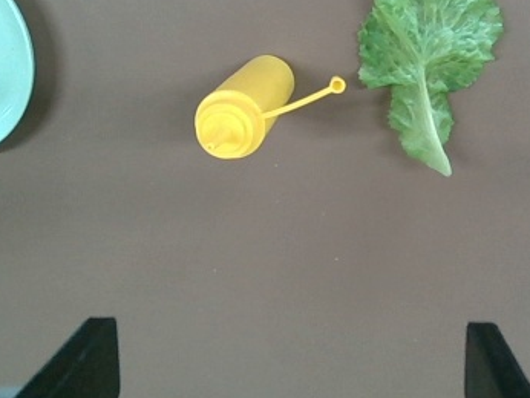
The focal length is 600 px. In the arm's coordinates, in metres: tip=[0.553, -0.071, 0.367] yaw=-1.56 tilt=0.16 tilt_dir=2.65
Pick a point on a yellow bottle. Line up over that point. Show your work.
Yellow bottle: pixel (238, 114)
Where the gripper would land: (352, 80)
Gap right in the picture ≈ -0.066 m
Gap up in the picture ≈ 0.008 m (measured in the arm's xy plane; from this camera angle, the point appears below the landing spot)
Picture right, in the arm's axes = (cos(yaw), sin(yaw)) = (cos(-1.56), sin(-1.56)) = (0.011, -1.000)
Picture up, in the arm's axes = (-sin(yaw), cos(yaw)) = (1.000, 0.011)
Move = gap right × picture right + gap up × picture up = -0.066 × (0.011, -1.000) + 0.008 × (1.000, 0.011) = (0.007, 0.066) m
Goal = tip + move = (0.553, -0.071) + (0.007, 0.066) = (0.560, -0.005) m
Length of the move = √(0.007² + 0.066²) = 0.066 m
Lined up to begin with (within 0.02 m)? 0.066 ≥ 0.02, so no
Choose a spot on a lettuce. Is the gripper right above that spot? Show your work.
Lettuce: pixel (432, 26)
Where the gripper would land: (352, 80)
Gap right in the picture ≈ 0.067 m
Gap up in the picture ≈ 0.048 m
Picture right, in the arm's axes = (cos(yaw), sin(yaw)) = (cos(-1.56), sin(-1.56)) = (0.011, -1.000)
Picture up, in the arm's axes = (-sin(yaw), cos(yaw)) = (1.000, 0.011)
Move = gap right × picture right + gap up × picture up = 0.067 × (0.011, -1.000) + 0.048 × (1.000, 0.011) = (0.049, -0.066) m
Goal = tip + move = (0.553, -0.071) + (0.049, -0.066) = (0.602, -0.137) m
Length of the move = √(0.049² + (-0.066)²) = 0.082 m
Lined up (within 0.02 m)? 0.082 ≥ 0.02, so no
